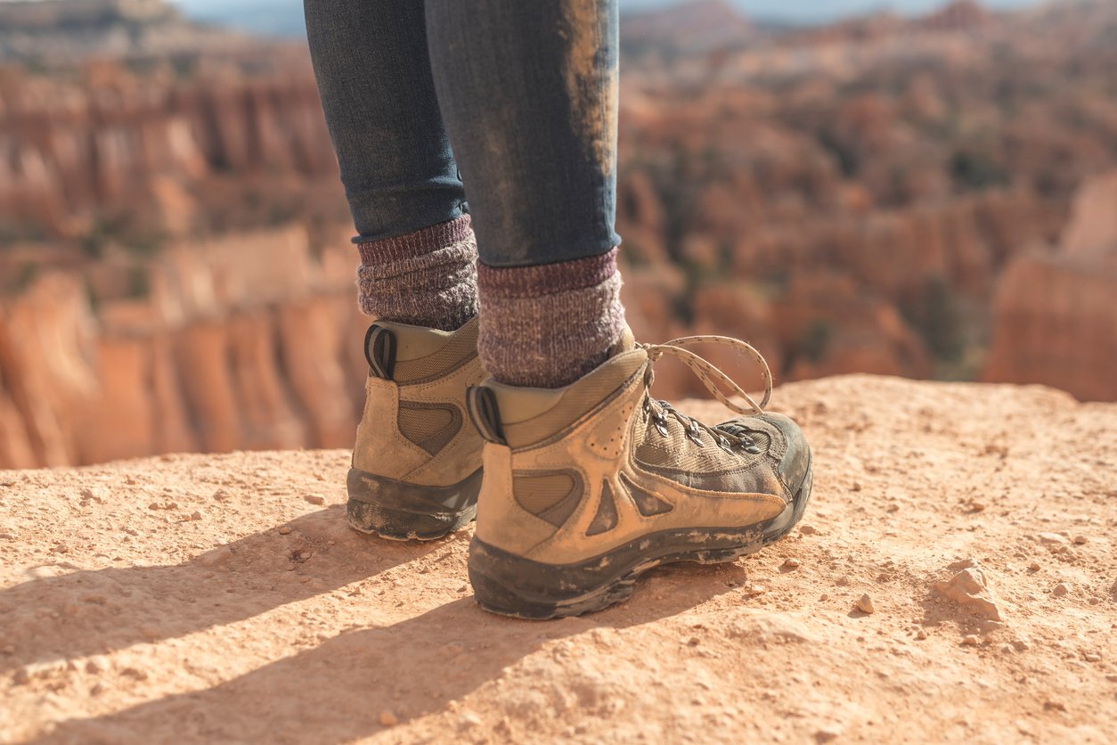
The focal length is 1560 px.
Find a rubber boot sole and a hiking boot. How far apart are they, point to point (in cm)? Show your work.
Rubber boot sole: pixel (614, 567), depth: about 100.0 cm
Hiking boot: pixel (623, 484), depth: about 100.1 cm
Difference across the image: about 5.3 cm
Depth difference = 100.1 - 100.0 = 0.1 cm
Straight-line distance = sqrt(difference across the image^2 + depth difference^2) = sqrt(5.3^2 + 0.1^2) = 5.3 cm
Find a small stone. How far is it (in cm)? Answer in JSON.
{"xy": [971, 592], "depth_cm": 100.5}
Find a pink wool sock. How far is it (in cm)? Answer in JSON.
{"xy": [550, 320], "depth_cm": 94.6}
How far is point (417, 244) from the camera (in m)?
1.05
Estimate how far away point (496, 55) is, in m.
0.89
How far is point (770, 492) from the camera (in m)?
1.06
